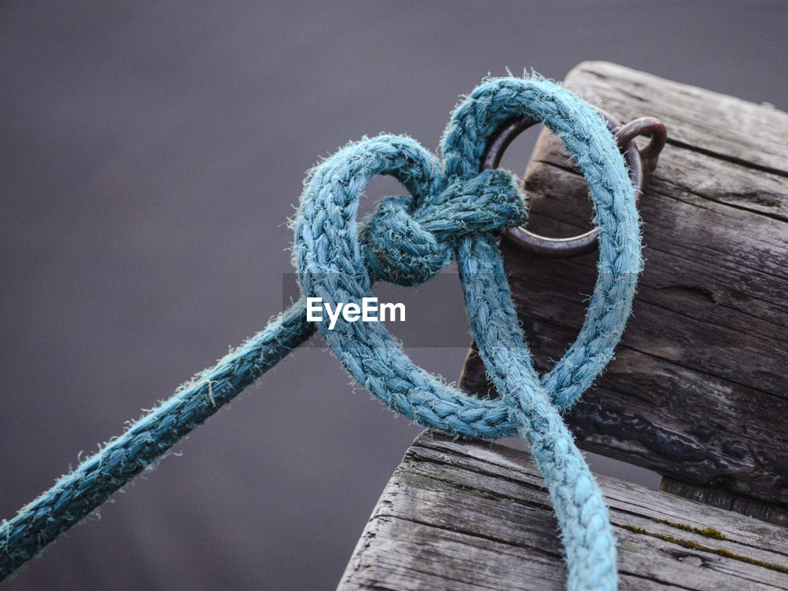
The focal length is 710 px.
**Of the surface at (710, 384) and the surface at (403, 515), which sits deeper in the scene?**
the surface at (710, 384)

**Give me the depth of the surface at (670, 412). Answer in m.**
0.297 meters

**Depth of the rusty metal ring at (631, 158) from the viewer, in m?**
0.299 meters

